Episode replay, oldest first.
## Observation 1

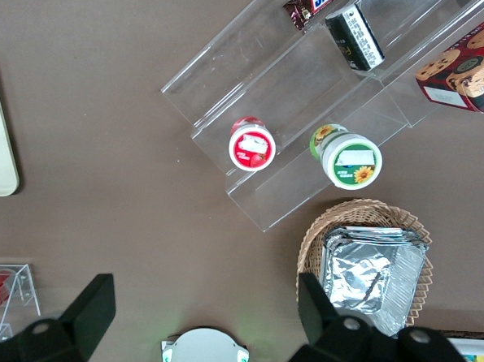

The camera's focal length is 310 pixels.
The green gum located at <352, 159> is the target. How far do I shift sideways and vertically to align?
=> 131 millimetres right; 42 millimetres up
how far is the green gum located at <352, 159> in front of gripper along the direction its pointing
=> 158 millimetres
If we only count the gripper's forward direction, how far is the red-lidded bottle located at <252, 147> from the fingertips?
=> 220 millimetres
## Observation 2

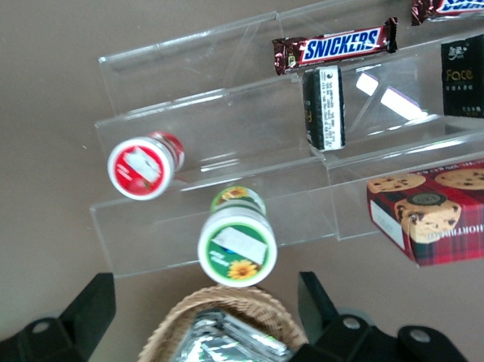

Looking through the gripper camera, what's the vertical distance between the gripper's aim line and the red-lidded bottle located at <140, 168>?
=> 37 millimetres up
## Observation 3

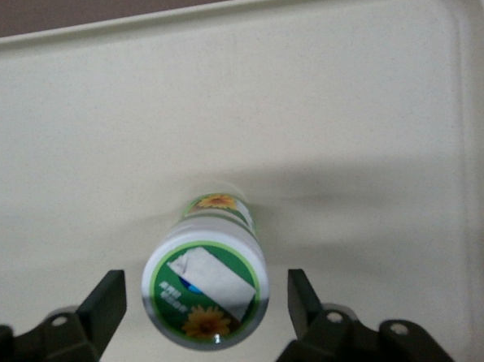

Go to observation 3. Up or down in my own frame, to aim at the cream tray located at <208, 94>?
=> up
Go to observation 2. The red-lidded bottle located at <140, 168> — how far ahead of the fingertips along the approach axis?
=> 122 millimetres
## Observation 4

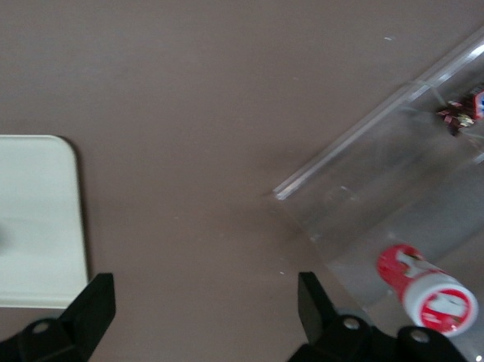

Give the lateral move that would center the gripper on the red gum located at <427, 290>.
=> 186 millimetres right
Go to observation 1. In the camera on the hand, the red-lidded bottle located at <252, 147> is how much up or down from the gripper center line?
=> 49 millimetres up
